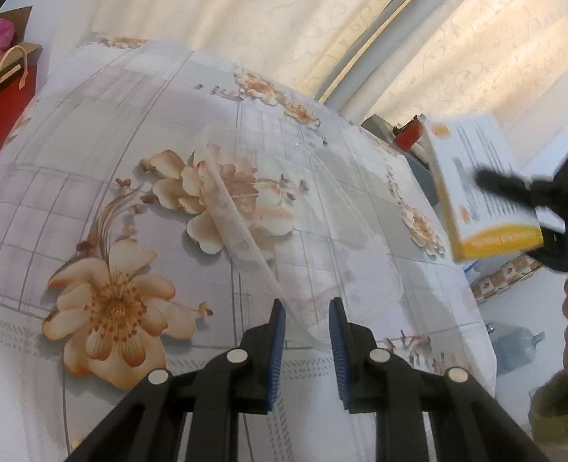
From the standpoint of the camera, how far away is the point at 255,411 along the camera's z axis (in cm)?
6.0

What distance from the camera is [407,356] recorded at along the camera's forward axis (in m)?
0.201

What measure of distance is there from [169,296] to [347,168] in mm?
304

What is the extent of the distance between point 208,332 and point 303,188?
180mm

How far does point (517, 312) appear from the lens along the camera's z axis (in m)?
1.089

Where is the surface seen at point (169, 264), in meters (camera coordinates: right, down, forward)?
(-0.071, 0.019, 0.147)

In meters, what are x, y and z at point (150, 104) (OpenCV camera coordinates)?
(-0.144, -0.136, 0.225)

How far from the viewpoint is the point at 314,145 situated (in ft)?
1.138

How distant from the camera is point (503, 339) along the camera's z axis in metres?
1.035

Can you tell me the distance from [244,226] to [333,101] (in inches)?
39.34

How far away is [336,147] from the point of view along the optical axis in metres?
0.388

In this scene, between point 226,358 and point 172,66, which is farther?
point 172,66

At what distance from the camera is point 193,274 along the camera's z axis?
0.499 feet

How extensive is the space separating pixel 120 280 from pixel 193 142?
14.9 centimetres

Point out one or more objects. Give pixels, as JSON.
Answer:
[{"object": "clear plastic tray", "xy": [303, 232]}]

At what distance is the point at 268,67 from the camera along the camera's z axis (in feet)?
2.813

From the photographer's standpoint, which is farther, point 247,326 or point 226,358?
point 247,326

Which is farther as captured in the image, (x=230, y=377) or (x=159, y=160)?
(x=159, y=160)
